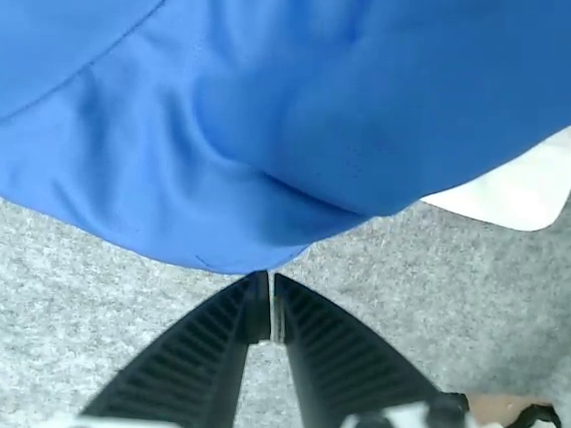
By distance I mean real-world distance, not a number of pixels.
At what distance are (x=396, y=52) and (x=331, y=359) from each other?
69mm

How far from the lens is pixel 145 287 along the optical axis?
0.221m

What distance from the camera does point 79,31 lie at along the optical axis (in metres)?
0.126

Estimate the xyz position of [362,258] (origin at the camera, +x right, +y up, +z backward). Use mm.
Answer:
(36, -21, -213)

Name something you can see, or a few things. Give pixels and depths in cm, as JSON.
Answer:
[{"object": "blue shirt", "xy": [278, 96], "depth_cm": 11.5}]

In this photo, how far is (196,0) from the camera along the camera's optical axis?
0.402ft

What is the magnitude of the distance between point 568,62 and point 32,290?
0.233 m

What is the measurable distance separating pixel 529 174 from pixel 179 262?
0.131 metres

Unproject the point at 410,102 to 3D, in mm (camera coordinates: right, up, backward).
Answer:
(30, 26, -106)

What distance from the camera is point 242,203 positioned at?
0.134m

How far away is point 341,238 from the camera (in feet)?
0.683

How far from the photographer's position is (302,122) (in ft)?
0.363

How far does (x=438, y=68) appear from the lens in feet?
0.339

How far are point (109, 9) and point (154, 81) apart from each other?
2.2cm

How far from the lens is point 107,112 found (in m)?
0.139

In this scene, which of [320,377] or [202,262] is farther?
[202,262]

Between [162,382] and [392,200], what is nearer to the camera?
[162,382]

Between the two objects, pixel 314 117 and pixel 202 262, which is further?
pixel 202 262
